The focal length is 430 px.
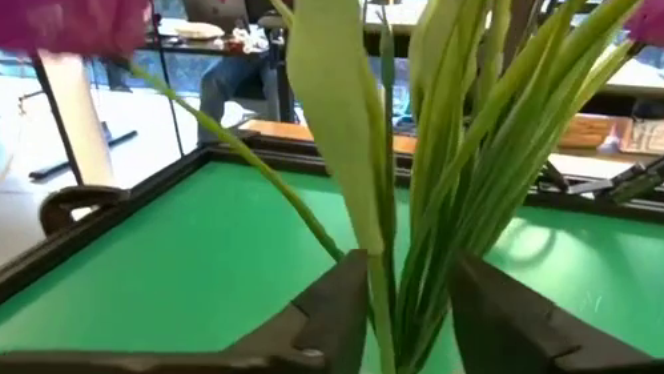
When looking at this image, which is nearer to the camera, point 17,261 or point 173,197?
point 17,261

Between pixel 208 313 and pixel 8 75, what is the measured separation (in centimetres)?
444.6

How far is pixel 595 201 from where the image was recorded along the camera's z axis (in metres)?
0.456

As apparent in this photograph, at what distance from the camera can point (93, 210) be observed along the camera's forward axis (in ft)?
1.530

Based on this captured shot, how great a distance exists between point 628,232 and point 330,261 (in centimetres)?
31.8

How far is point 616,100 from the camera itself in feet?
2.372

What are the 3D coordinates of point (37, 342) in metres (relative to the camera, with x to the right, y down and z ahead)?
(-0.208, 0.111, 0.323)

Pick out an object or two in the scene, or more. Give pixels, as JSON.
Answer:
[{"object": "green stems", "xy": [421, 277]}]

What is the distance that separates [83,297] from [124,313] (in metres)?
0.046

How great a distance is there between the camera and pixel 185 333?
1.065ft

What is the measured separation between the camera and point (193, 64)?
2.705 m

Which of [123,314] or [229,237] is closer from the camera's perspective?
[123,314]

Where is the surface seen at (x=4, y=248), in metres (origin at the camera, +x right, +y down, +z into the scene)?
(-1.392, 0.263, 1.957)

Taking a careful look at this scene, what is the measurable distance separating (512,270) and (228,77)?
2127mm

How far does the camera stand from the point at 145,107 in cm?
363.0

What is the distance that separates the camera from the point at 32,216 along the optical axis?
2.191 meters

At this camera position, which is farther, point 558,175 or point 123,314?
point 558,175

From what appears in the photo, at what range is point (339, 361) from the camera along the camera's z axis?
6.9cm
